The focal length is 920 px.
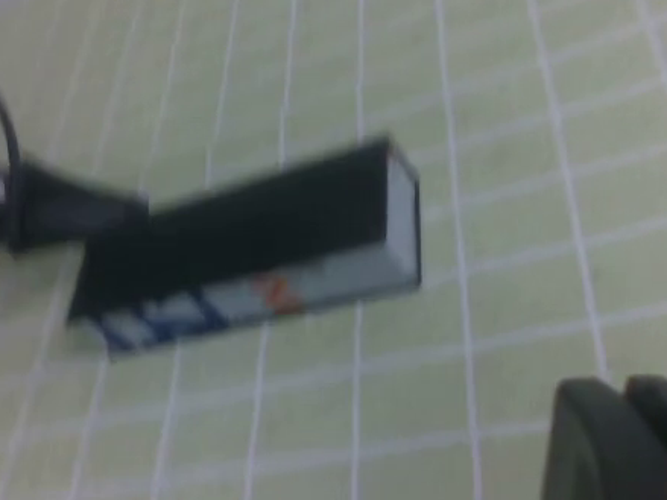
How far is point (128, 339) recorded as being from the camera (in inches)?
17.84

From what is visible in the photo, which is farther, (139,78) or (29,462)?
(139,78)

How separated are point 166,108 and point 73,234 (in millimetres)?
150

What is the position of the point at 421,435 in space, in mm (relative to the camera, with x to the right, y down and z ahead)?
(34, 72, 357)

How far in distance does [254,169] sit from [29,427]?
18.2 centimetres

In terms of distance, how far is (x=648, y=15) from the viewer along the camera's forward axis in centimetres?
43.1

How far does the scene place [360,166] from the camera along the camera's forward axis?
409mm

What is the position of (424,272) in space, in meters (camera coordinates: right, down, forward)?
(0.040, 0.010, 0.405)

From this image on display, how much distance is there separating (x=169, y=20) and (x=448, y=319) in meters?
0.37

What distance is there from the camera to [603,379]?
337mm

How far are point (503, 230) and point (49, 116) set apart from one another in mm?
390

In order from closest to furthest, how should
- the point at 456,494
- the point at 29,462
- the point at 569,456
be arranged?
the point at 569,456 < the point at 456,494 < the point at 29,462

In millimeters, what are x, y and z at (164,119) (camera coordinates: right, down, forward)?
(-107, -83, 582)

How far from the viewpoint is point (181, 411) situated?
0.42 meters

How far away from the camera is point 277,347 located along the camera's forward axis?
41.9 cm

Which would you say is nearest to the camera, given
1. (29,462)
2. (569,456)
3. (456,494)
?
(569,456)

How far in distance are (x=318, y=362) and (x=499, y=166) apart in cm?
12.0

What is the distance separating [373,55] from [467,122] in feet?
0.30

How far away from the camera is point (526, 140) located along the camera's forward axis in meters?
0.42

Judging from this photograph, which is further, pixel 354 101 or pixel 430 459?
pixel 354 101

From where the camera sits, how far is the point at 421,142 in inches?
17.90

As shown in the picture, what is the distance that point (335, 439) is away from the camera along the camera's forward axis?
37.4 cm

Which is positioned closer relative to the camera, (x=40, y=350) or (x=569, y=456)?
(x=569, y=456)
